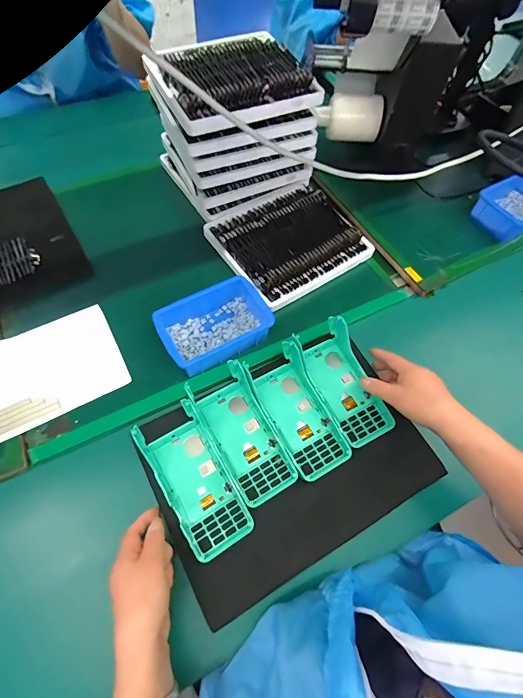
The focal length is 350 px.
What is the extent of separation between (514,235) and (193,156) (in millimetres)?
561

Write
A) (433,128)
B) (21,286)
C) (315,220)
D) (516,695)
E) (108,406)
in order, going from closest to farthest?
1. (516,695)
2. (108,406)
3. (21,286)
4. (315,220)
5. (433,128)

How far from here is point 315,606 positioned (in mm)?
308

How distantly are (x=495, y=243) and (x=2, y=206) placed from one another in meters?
0.878

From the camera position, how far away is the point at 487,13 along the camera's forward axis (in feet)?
2.096

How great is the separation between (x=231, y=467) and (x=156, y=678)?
7.98 inches

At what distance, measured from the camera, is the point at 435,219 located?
661 mm

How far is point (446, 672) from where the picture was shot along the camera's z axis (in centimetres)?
17.4

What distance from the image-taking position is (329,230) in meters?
0.605

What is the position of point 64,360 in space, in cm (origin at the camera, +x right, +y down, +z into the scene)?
(-28.0, 1.7, 49.9)

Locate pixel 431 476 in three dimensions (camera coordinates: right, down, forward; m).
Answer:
(0.223, 0.168, 0.458)

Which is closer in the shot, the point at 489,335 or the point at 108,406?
the point at 108,406

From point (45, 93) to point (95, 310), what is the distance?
26.06 inches

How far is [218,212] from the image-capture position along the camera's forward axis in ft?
2.057

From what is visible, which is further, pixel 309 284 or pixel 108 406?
pixel 309 284

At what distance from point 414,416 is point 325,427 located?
0.373 ft

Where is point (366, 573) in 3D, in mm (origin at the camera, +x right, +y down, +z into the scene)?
(113, 241, 374)

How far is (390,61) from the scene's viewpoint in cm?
59.3

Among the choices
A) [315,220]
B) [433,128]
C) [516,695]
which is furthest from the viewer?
[433,128]

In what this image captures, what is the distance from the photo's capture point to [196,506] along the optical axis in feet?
1.388

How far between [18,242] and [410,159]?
0.720 metres

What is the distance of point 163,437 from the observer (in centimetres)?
45.6

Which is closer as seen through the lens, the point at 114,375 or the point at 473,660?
the point at 473,660
